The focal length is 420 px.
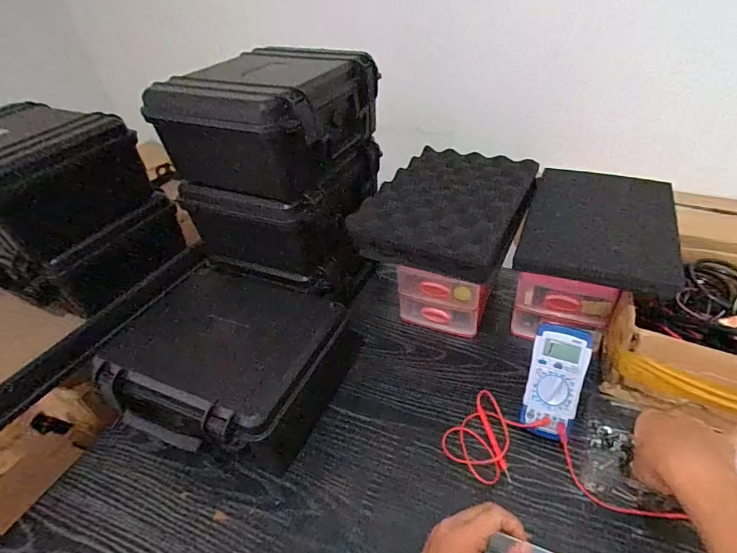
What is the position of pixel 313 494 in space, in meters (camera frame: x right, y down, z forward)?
(-0.064, 0.263, 0.510)

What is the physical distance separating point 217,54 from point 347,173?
2.425 feet

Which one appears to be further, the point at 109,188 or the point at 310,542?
the point at 109,188

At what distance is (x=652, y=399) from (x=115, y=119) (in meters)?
0.888

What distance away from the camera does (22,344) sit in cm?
78.3

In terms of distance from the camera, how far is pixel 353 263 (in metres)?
0.702

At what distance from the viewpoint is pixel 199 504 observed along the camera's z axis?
0.523 m

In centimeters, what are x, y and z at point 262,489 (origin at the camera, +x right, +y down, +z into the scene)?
(-12.6, 25.9, 52.0)

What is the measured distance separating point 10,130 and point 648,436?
3.060 ft

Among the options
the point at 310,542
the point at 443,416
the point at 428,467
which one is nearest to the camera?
the point at 310,542

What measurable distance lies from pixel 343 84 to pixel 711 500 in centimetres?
59.7

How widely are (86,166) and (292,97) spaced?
14.68 inches

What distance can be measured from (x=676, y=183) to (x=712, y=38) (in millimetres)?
397

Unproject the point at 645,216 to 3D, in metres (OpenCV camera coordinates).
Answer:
(0.432, -0.094, 0.618)

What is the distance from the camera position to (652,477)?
1.209 ft

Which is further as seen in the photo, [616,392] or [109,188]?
[109,188]

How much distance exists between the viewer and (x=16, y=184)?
0.545 meters

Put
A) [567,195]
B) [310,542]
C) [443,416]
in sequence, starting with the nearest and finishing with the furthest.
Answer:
[310,542] < [443,416] < [567,195]

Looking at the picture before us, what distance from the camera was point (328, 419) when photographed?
58.0 cm

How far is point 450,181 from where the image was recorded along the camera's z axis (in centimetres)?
60.4

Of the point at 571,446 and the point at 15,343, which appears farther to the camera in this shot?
the point at 15,343

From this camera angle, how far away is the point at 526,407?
0.522 meters

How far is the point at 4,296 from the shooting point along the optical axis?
74.8cm
